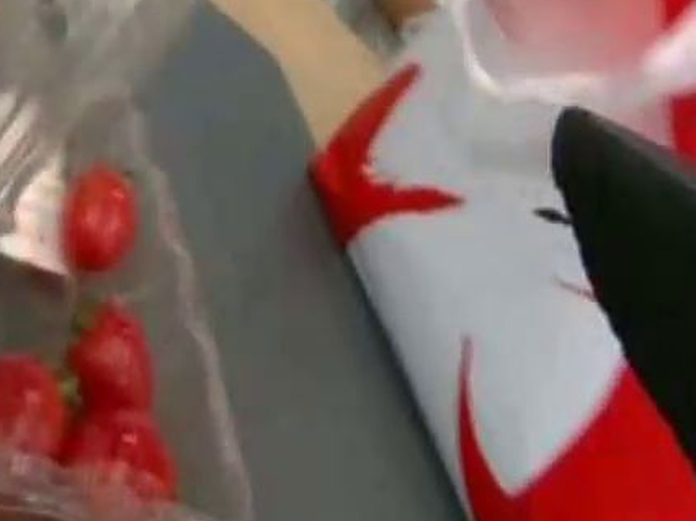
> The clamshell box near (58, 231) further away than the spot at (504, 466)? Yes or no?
No.
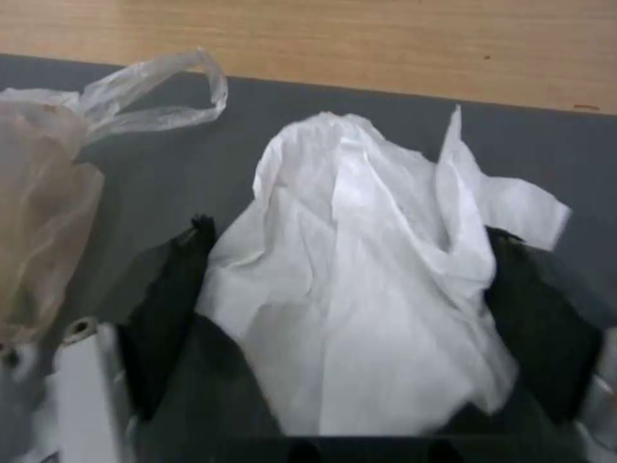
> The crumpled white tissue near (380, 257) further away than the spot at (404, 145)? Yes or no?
No.
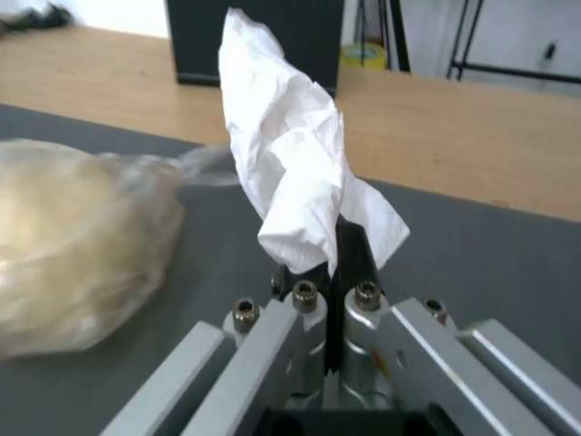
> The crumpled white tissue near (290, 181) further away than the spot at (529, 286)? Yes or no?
No.
